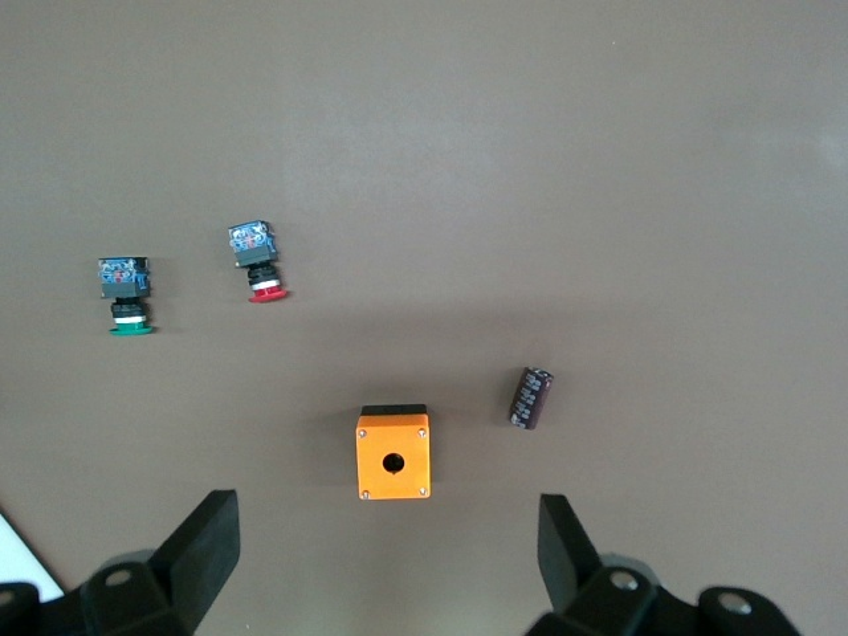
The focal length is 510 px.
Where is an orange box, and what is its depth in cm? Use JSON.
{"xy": [392, 433], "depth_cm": 50.6}
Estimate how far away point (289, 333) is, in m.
0.547
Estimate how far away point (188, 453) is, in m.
0.569
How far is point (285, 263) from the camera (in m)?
0.532
